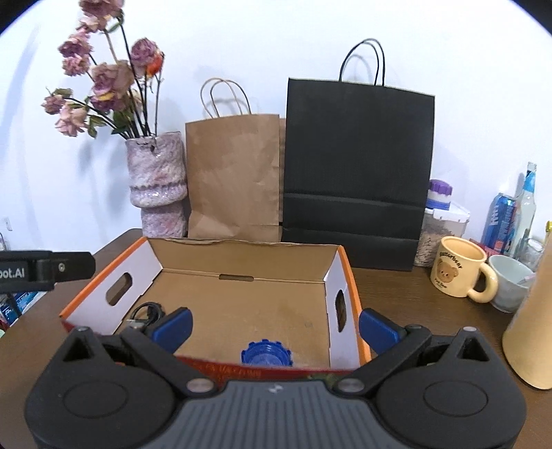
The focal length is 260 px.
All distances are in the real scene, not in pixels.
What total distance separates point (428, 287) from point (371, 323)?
14.08 inches

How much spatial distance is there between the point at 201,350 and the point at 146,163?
1.198 ft

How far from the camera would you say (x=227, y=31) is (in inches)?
15.55

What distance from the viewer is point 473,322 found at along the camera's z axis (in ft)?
0.996

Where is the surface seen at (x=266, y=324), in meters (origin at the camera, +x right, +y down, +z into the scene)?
(-0.015, 0.099, 0.329)

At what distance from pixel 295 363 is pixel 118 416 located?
0.842 ft

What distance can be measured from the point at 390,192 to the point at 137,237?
0.572 m

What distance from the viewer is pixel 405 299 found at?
36.9cm

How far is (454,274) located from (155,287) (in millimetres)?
501

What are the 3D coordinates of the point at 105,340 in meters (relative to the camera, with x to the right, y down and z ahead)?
(-0.063, 0.034, 0.075)

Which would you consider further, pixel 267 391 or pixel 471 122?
pixel 471 122

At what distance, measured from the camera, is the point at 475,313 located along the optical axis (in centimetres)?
32.0

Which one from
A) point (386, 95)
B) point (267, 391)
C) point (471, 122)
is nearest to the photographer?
point (267, 391)

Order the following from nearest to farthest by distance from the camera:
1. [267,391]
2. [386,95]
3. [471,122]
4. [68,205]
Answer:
[267,391]
[386,95]
[471,122]
[68,205]

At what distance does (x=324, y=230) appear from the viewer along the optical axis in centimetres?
44.7

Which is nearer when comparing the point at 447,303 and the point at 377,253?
the point at 447,303

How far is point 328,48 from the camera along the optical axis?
38.9 cm

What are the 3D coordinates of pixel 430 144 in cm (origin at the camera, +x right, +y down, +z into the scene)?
(25.2, -17.3, 34.4)

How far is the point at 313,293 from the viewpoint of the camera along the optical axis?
0.388 m

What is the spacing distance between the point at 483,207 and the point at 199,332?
25.89 inches

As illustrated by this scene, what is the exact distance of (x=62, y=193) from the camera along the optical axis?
0.659 metres

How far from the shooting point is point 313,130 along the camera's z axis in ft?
1.253

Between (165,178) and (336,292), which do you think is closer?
(336,292)
